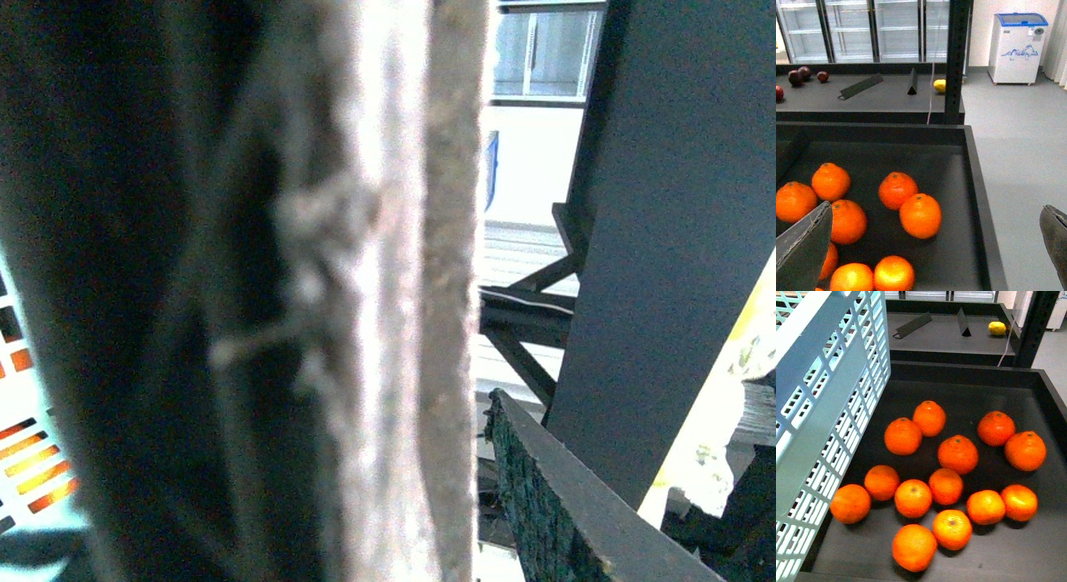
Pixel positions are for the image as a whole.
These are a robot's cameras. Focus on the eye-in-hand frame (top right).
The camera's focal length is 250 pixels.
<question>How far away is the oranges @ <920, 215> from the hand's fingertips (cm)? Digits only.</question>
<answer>44.3</answer>
